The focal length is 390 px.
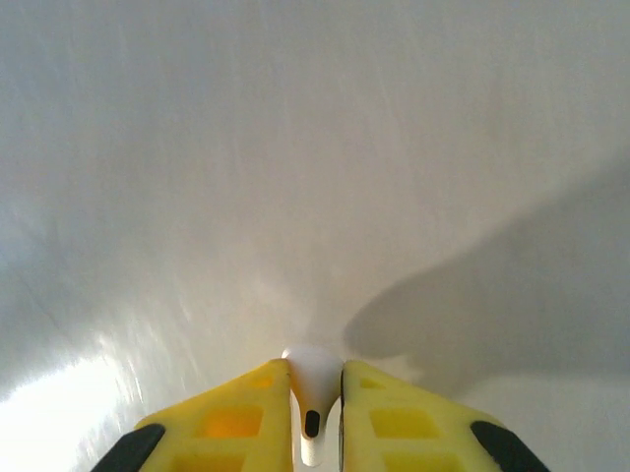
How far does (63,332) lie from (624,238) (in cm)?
16.4

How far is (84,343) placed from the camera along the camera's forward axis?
0.441ft

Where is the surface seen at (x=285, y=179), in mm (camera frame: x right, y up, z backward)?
(-6, 14, -93)

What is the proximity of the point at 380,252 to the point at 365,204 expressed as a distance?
12 mm

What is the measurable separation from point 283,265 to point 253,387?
3.2 cm

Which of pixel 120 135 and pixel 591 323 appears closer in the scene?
pixel 591 323

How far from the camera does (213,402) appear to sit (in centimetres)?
7.1

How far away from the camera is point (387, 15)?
0.251ft

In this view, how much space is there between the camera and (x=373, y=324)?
0.093 meters

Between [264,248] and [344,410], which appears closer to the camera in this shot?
[344,410]

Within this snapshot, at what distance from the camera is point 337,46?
0.081m

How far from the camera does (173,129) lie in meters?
0.101

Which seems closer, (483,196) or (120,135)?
(483,196)

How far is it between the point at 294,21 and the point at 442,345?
7.9cm

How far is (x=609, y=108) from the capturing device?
0.067m

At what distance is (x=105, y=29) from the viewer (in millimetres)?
101

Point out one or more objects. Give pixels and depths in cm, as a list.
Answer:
- earbud (313, 376): 9.3 cm

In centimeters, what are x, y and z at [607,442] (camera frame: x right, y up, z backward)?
(6.2, -4.3, -8.0)
